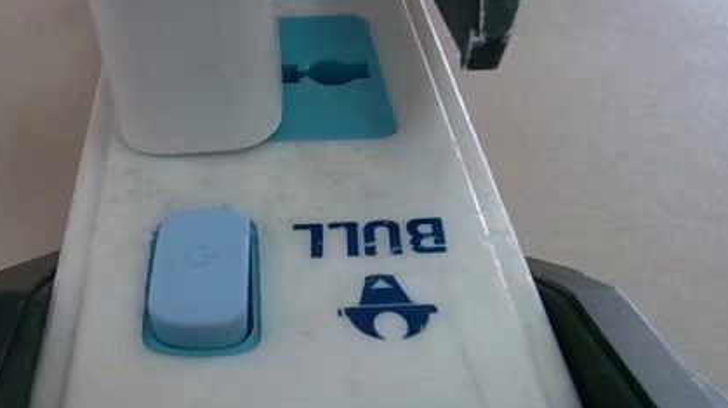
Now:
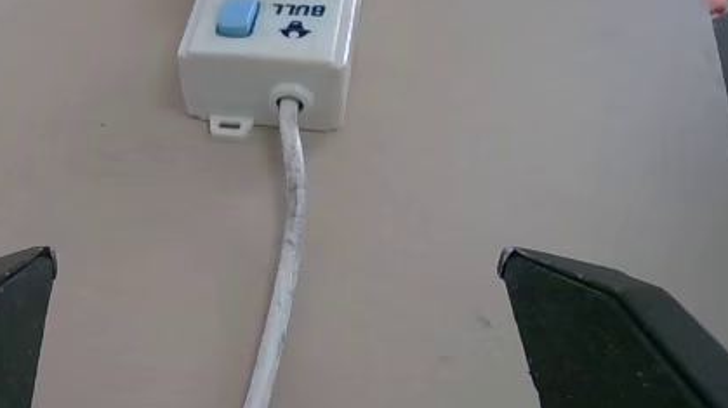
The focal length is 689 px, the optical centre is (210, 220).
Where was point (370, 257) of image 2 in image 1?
out of view
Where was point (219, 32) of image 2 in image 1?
[155, 339]
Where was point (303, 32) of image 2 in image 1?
[414, 313]
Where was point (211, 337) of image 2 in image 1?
out of view
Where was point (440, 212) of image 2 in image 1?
out of view
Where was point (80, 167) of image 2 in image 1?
out of view
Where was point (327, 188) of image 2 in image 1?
out of view
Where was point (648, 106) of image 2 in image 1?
out of view
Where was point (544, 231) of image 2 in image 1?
out of view
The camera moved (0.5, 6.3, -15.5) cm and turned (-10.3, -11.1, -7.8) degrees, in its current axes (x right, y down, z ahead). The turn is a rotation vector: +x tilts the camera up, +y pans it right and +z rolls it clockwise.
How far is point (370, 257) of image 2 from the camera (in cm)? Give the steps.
Same point in image 1: out of view, so can't triangulate
Estimated depth ≈ 21.8 cm
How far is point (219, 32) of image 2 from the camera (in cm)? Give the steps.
Same point in image 1: (155, 339)
Lens distortion: small
With the camera's turn undone = (155, 339) rotated by (10.3, 11.1, 7.8) degrees = (282, 215)
Shift in y = 215 − 32 = 183 px
Pixels from centre = 215 − 220 = -5 px
Depth = (focal length × move down − pixels from centre × move ahead) / shift = (689 × 6.3 − (-5) × (-15.5)) / 183 = (4340.7 − 77.5) / 183 = 4263.2 / 183 = 23.3 cm
